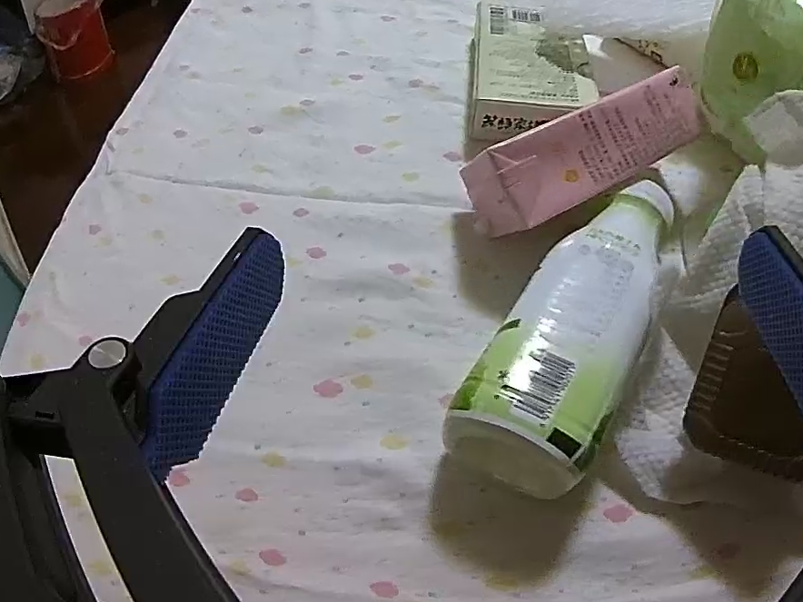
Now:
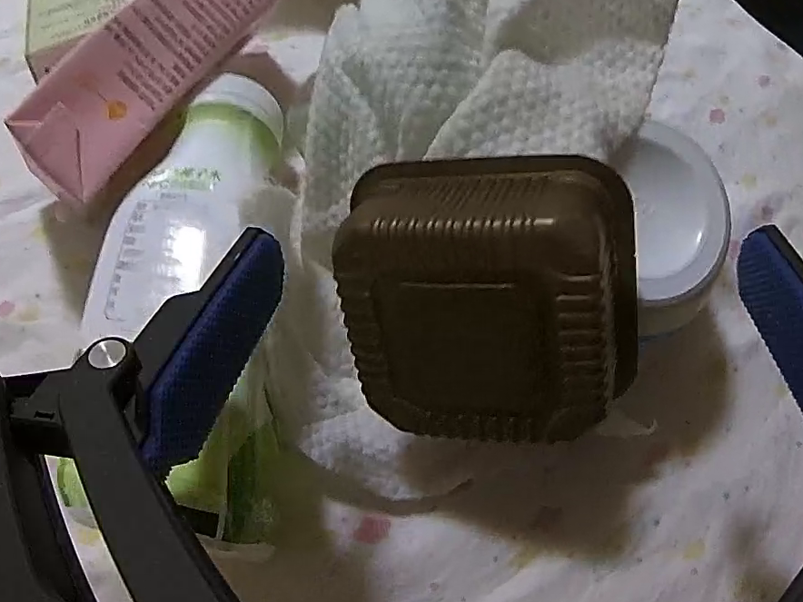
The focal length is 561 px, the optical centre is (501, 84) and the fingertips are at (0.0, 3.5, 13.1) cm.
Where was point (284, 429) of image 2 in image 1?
[616, 420]
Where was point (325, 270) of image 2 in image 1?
[668, 335]
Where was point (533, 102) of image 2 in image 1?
out of view
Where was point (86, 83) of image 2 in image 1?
[557, 149]
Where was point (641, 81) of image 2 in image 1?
out of view
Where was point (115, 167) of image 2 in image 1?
[556, 214]
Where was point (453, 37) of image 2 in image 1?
out of view
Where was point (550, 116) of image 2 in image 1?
out of view
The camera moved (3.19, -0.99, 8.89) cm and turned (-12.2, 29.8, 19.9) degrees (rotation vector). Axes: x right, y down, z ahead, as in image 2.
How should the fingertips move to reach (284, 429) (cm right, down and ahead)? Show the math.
In image 1: (616, 420)
Lens distortion: too large to triangulate
Depth ≈ 12.6 cm
Right of the camera ≈ -6.0 cm
Down from the camera ≈ 9.6 cm
From the fingertips = (right, down, depth) − fingertips = (-6.0, 9.6, 12.6) − (0.0, 3.5, 13.1) = (-6.0, 6.1, -0.5) cm
Between the fingers? no
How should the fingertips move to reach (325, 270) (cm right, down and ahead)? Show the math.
In image 1: (668, 335)
Lens distortion: too large to triangulate
Depth ≈ 17.0 cm
Right of the camera ≈ -5.8 cm
Down from the camera ≈ 6.1 cm
From the fingertips = (right, down, depth) − fingertips = (-5.8, 6.1, 17.0) − (0.0, 3.5, 13.1) = (-5.8, 2.6, 3.9) cm
Between the fingers? no
